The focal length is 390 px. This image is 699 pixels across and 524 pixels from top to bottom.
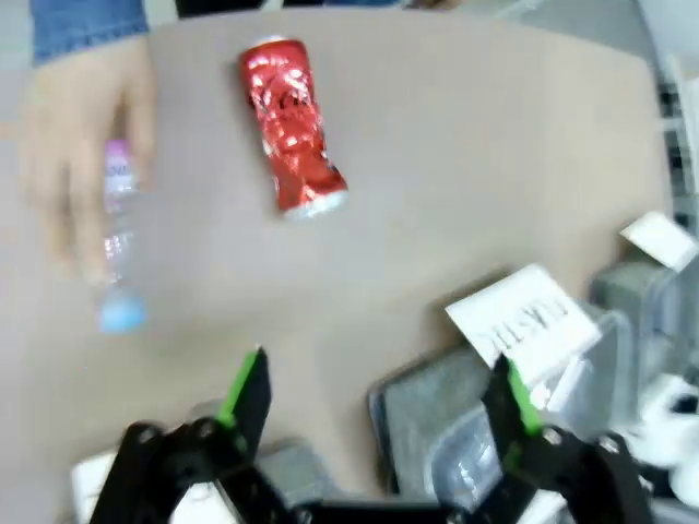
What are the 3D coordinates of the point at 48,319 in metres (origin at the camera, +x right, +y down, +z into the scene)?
(-0.176, 0.021, 0.176)

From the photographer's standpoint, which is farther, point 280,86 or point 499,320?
point 499,320

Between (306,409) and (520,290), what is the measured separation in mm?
184

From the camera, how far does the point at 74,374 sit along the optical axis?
0.184 m

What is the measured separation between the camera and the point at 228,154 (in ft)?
0.746

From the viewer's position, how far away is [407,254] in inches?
11.94

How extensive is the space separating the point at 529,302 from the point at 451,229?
8.9cm

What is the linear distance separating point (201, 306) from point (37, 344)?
0.349ft

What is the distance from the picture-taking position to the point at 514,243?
0.356 m

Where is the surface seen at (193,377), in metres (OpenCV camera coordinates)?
(-0.100, 0.058, 0.223)

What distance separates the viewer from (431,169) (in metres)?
0.307

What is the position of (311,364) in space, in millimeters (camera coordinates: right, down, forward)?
(-31, 56, 266)

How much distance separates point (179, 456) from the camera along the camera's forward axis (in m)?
0.087

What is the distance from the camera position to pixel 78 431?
183mm

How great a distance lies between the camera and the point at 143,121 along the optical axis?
175mm

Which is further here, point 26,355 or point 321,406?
point 321,406

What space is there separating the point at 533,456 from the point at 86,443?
23.7 cm

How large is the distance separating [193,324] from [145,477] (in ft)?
0.517

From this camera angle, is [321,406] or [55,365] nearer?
[55,365]

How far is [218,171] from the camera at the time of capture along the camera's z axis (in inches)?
8.86

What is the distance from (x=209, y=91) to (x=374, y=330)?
20.2 cm
